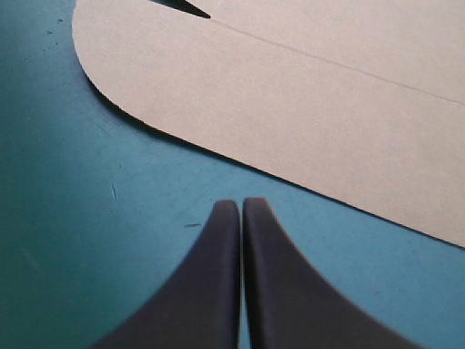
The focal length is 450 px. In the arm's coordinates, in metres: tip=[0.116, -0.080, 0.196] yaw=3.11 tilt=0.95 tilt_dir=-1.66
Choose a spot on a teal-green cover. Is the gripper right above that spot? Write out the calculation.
Teal-green cover: pixel (23, 191)
Going straight down, the gripper lands at: (224, 323)
Offset right in the picture: about -0.116 m
Offset up in the picture: about 0.071 m
Picture right, in the arm's axes = (cos(yaw), sin(yaw)) = (cos(3.11), sin(3.11)) = (-1.000, 0.032)
Picture up, in the arm's axes = (-sin(yaw), cos(yaw)) = (-0.032, -1.000)
Move = offset right * picture right + offset up * picture up = -0.116 * (-1.000, 0.032) + 0.071 * (-0.032, -1.000) = (0.114, -0.075) m
Target = tip + move = (0.116, -0.080) + (0.114, -0.075) = (0.230, -0.155) m
Length of the move = sqrt(0.114^2 + (-0.075)^2) = 0.136 m
Lined up (within 0.02 m)? 0.136 >= 0.02, so no
